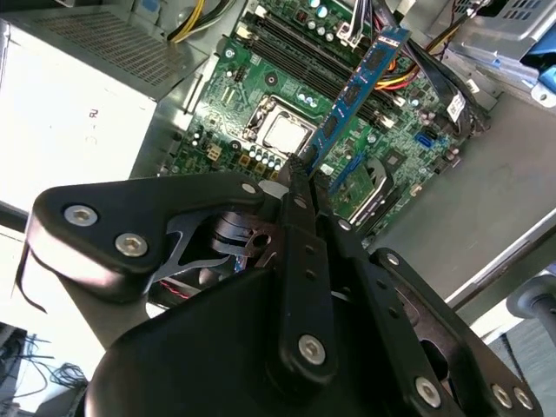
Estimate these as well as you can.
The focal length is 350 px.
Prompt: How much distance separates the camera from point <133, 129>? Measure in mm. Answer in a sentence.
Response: In this image, the depth of point <133, 129> is roughly 194 millimetres.

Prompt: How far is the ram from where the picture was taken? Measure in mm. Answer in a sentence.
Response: The image puts the ram at a depth of 152 millimetres.

